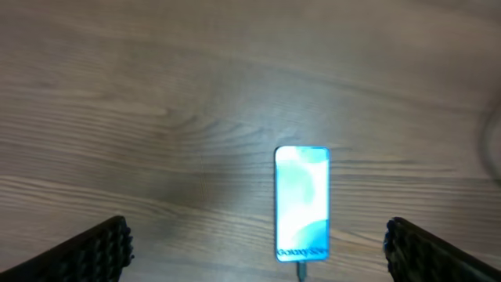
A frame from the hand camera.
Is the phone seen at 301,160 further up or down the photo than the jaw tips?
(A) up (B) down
(A) up
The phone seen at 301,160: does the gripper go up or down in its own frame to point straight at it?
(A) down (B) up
(A) down
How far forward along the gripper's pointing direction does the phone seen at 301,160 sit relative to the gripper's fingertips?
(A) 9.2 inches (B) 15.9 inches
(A) 9.2 inches
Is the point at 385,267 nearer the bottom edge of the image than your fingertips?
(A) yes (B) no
(A) yes
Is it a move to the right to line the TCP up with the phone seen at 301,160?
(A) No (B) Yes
(B) Yes
